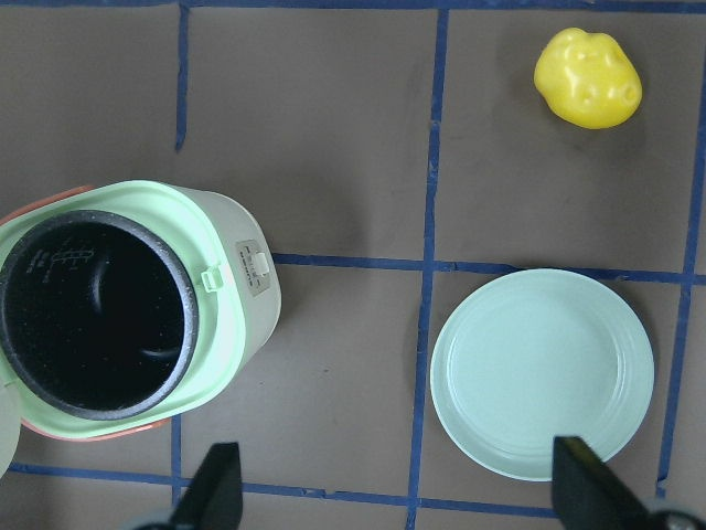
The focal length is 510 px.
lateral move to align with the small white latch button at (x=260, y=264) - Left: 4 in.
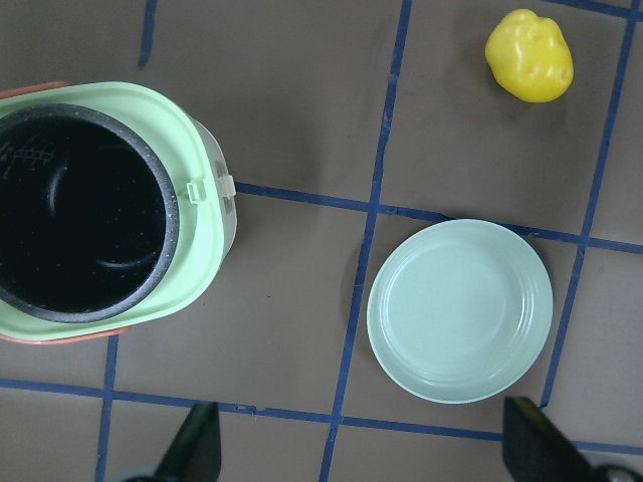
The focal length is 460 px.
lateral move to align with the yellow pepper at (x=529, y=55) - Right: 7 in.
